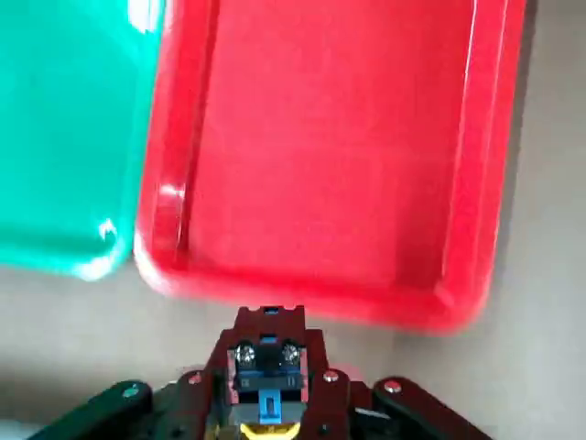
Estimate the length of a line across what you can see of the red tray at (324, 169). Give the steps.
Physical span ~ 26.0 cm
Edges: (151, 126), (503, 169)
Span in pixels = sqrt((503 - 151)**2 + (169 - 126)**2) = 355 px
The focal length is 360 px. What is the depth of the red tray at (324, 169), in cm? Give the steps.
Depth = focal length * physical span / span in pixels = 360 * 26.0 / 355 = 26.4 cm
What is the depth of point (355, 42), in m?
0.29
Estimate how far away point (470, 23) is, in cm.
28.1
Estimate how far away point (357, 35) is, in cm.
28.8
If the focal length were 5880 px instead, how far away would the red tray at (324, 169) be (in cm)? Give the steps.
Depth = focal length * physical span / span in pixels = 5880 * 26.0 / 355 = 430.6 cm
